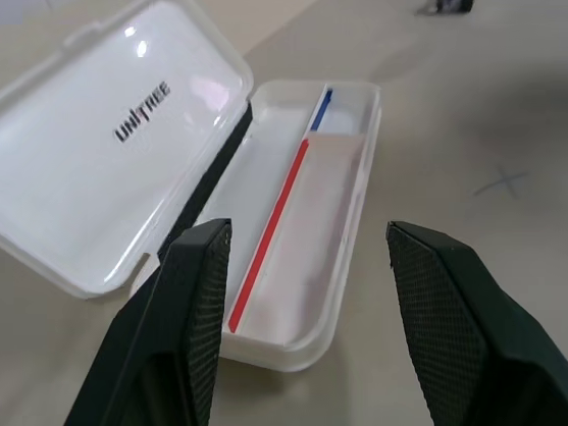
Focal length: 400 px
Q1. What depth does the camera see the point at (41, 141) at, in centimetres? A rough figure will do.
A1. 16 cm

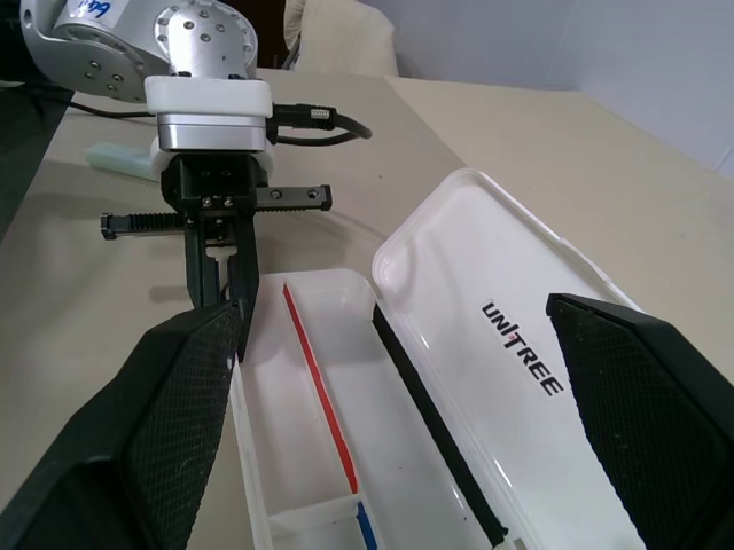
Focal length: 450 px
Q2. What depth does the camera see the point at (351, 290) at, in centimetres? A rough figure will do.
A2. 28 cm

